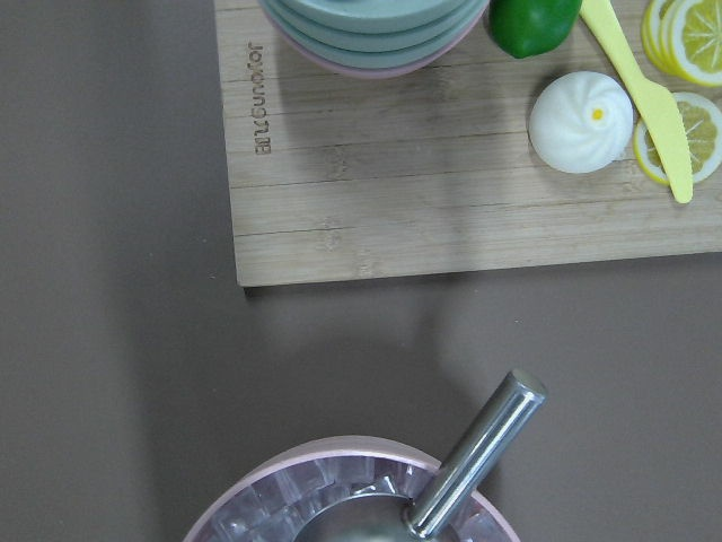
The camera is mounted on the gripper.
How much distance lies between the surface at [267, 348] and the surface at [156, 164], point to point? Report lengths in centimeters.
About 14.3cm.
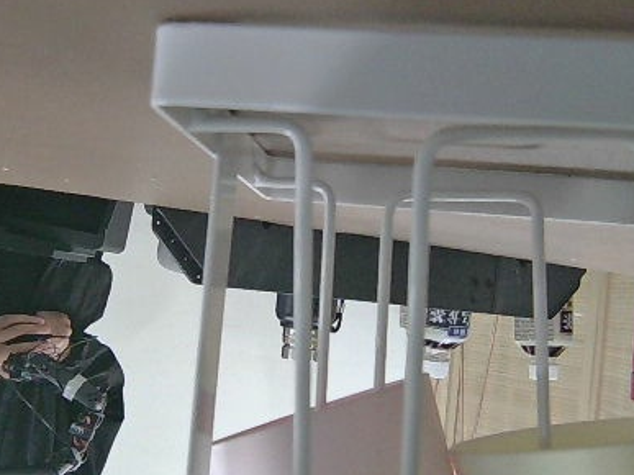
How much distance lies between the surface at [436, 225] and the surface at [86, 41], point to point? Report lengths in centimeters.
About 31.2cm.
